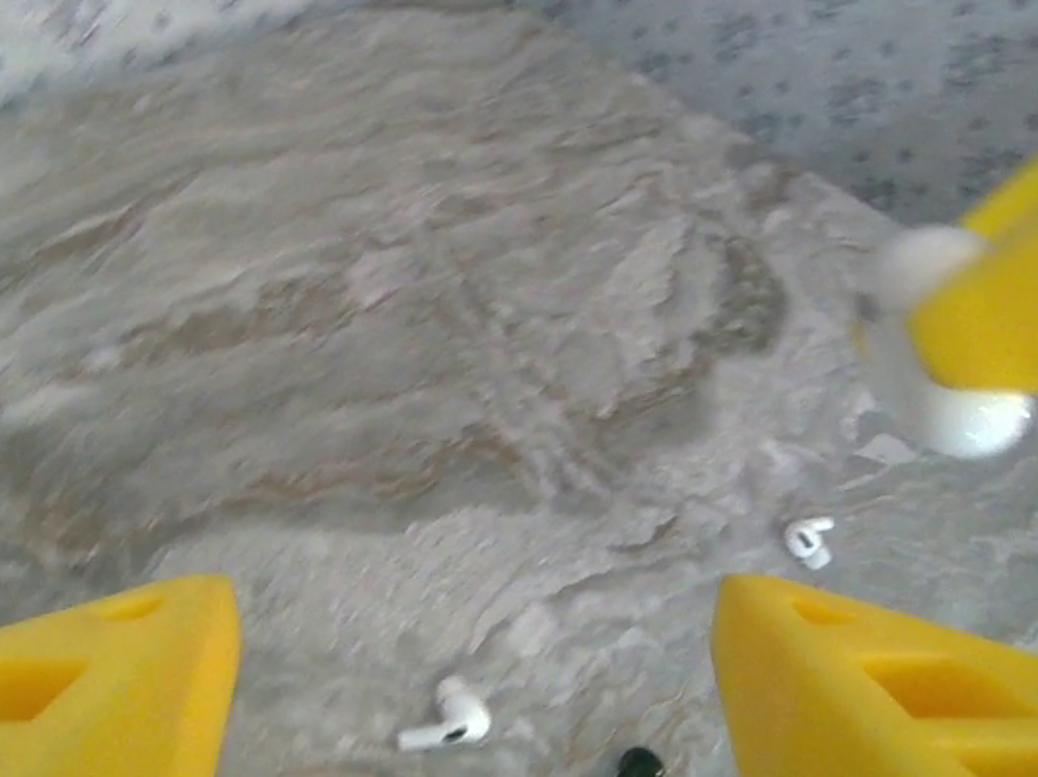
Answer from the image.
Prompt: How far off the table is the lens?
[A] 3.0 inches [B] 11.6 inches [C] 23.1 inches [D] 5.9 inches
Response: B

